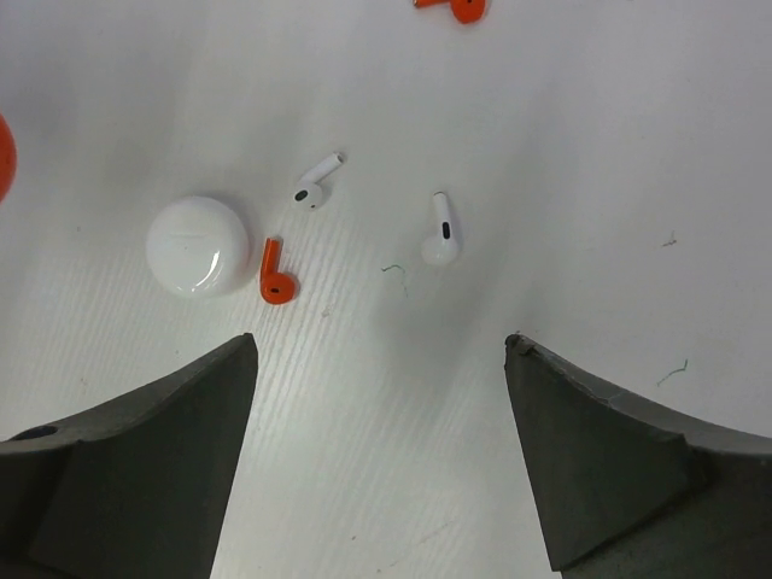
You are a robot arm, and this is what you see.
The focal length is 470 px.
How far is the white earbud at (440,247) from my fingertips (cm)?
7.5

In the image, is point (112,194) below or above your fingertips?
above

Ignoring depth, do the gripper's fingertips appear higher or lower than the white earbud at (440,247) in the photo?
lower

